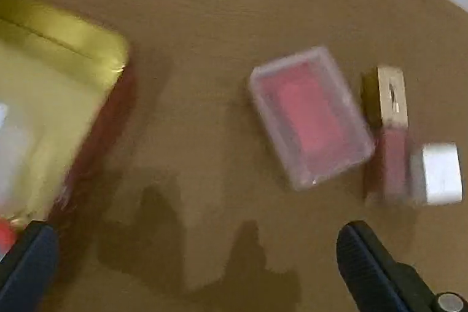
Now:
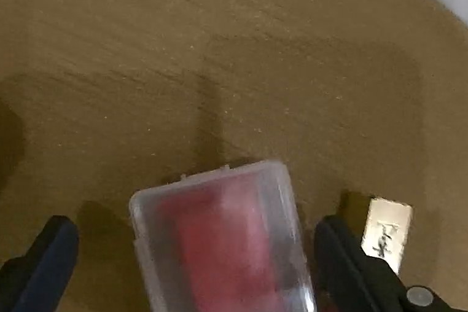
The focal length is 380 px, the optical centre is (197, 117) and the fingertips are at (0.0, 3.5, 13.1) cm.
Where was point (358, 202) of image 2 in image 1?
[370, 79]
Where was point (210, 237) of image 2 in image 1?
[297, 96]
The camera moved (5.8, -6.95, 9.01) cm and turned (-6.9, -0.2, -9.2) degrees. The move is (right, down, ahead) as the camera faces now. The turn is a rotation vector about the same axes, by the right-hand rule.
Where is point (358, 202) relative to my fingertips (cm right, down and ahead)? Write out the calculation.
Same point in image 1: (370, 79)
Lens distortion: large, but it mostly cancels out here
Corrected for the turn = (370, 79) rotated by (6.9, 0.2, 9.2) degrees = (382, 61)
Shift in y = 61 - 202 = -141 px
Pixels from centre = 61 - 117 = -56 px
Depth = (focal length × move down - pixels from centre × move ahead) / shift = (380 × (-6.95) - (-56) × 9.01) / (-141) = (-2641 - (-504.56)) / (-141) = -2136.44 / (-141) = 15.2 cm
Right of the camera ≈ 7.0 cm
Down from the camera ≈ 3.7 cm
From the fingertips = (right, down, depth) - fingertips = (7.0, 3.7, 15.2) - (0.0, 3.5, 13.1) = (7.0, 0.2, 2.1) cm
Would the fingertips close on that exact spot? no
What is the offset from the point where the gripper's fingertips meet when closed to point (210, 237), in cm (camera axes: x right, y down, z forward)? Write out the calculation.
Same point in image 1: (297, 96)
Lens distortion: small
Corrected for the turn = (297, 96) rotated by (6.9, 0.2, 9.2) degrees = (305, 66)
Shift in y = 66 - 237 = -171 px
Pixels from centre = 66 - 117 = -51 px
Depth = (focal length × move down - pixels from centre × move ahead) / shift = (380 × (-6.95) - (-51) × 9.01) / (-171) = (-2641 - (-459.51)) / (-171) = -2181.49 / (-171) = 12.8 cm
Right of the camera = (x - centre x) × depth / focal length = (210 - 197) × 12.8 / 380 = 0.4 cm
Down from the camera = (y - centre y) × depth / focal length = (237 - 117) × 12.8 / 380 = 4.0 cm
From the fingertips = (right, down, depth) - fingertips = (0.4, 4.0, 12.8) - (0.0, 3.5, 13.1) = (0.4, 0.5, -0.3) cm
Would the fingertips close on that exact spot? yes
